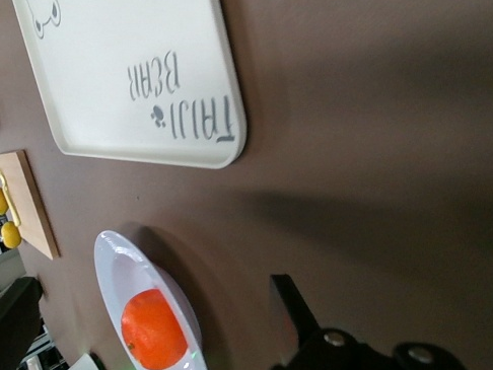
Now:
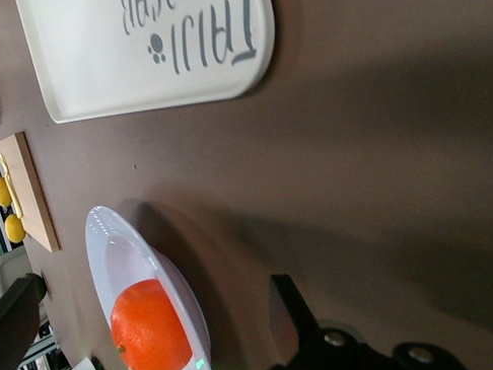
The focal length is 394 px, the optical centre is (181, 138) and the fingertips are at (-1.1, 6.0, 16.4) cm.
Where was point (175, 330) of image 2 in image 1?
[174, 330]
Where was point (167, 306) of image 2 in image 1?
[167, 311]
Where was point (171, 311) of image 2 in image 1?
[170, 314]
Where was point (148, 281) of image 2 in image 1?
[150, 291]
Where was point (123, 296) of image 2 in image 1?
[130, 303]
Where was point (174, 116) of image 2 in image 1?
[172, 169]
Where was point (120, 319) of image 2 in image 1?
[129, 322]
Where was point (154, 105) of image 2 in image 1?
[155, 160]
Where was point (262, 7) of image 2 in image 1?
[237, 113]
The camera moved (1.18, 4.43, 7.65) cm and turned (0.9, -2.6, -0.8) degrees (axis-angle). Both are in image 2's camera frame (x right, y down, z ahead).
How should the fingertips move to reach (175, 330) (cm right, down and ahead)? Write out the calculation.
Same point in image 1: (174, 330)
Lens distortion: small
Corrected for the turn = (174, 330) rotated by (-0.9, 2.6, 0.8) degrees = (189, 338)
Parallax in x = 189 - 175 = 14 px
Pixels from centre = 189 - 181 = 8 px
Depth = (focal length · move right - pixels from centre · move ahead) / parallax = (394 · 1.18 - 8 · 7.65) / 14 = (464.92 - 61.2) / 14 = 403.72 / 14 = 28.8 cm
Right of the camera ≈ -0.4 cm
Down from the camera ≈ 14.3 cm
From the fingertips = (right, down, depth) - fingertips = (-0.4, 14.3, 28.8) - (-1.1, 6.0, 16.4) = (0.7, 8.3, 12.4) cm
Between the fingers? no
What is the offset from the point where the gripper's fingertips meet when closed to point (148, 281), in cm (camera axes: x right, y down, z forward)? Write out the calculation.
Same point in image 1: (150, 291)
Lens distortion: small
Corrected for the turn = (150, 291) rotated by (-0.9, 2.6, 0.8) degrees = (166, 297)
Parallax in x = 166 - 148 = 18 px
Pixels from centre = 166 - 181 = -15 px
Depth = (focal length · move right - pixels from centre · move ahead) / parallax = (394 · 1.18 - (-15) · 7.65) / 18 = (464.92 - (-114.75)) / 18 = 579.67 / 18 = 32.2 cm
Right of the camera = (x - centre x) · depth / focal length = (148 - 181) · 32.2 / 394 = -2.7 cm
Down from the camera = (y - centre y) · depth / focal length = (281 - 138) · 32.2 / 394 = 11.7 cm
From the fingertips = (right, down, depth) - fingertips = (-2.7, 11.7, 32.2) - (-1.1, 6.0, 16.4) = (-1.6, 5.7, 15.8) cm
Between the fingers? no
